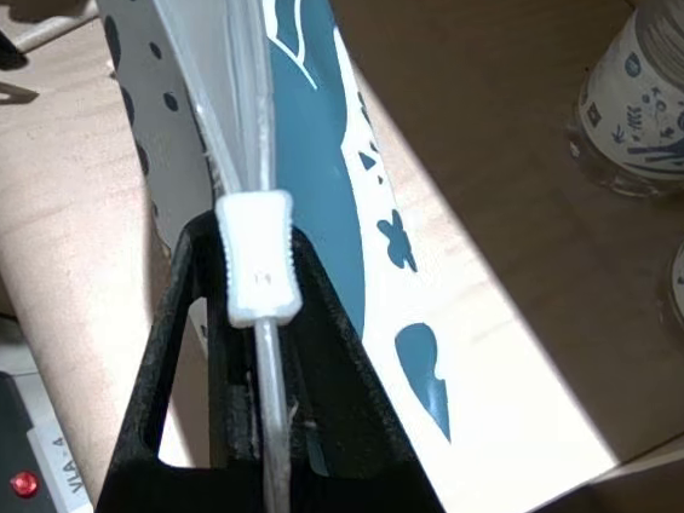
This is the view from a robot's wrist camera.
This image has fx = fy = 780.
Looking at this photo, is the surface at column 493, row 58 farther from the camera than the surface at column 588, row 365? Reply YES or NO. YES
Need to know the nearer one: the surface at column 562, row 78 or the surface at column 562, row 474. The surface at column 562, row 474
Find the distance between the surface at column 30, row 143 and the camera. Approximately 37.7 centimetres
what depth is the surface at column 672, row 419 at Approximately 36.8 centimetres
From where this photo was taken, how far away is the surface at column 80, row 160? Approximately 37.6 centimetres
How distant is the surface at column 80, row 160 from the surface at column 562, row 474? Approximately 26.3 centimetres
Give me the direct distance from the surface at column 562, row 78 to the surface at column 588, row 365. Approximately 15.2 centimetres
